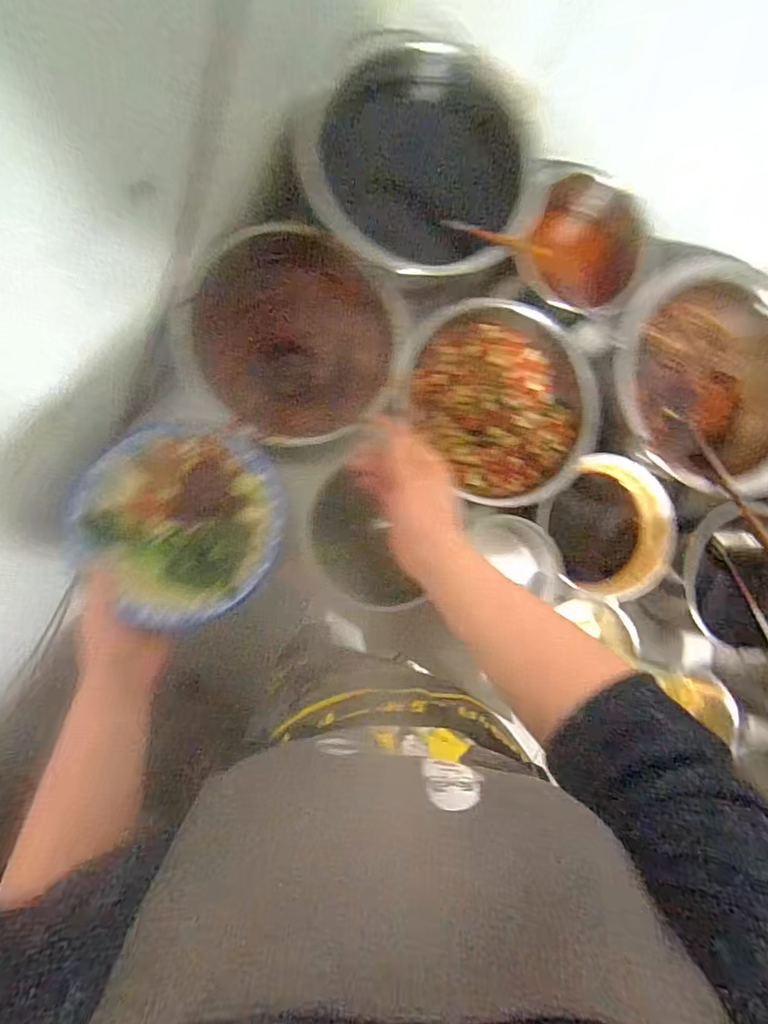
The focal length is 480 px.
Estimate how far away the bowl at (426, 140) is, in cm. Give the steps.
Edge pixels: (415, 31), (416, 282)
Real span ≈ 28.2 cm
Span in pixels = √((416 − 415)² + (282 − 31)²) = 251 px
Distance from the camera = focal length × real span ÷ span in pixels = 480 × 28.2 ÷ 251 = 53.9 cm
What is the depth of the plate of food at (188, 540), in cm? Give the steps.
Edge pixels: (66, 523), (286, 523)
Real span ≈ 22.4 cm
Span in pixels = 286 − 66 = 220 px
Distance from the camera = focal length × real span ÷ span in pixels = 480 × 22.4 ÷ 220 = 48.9 cm
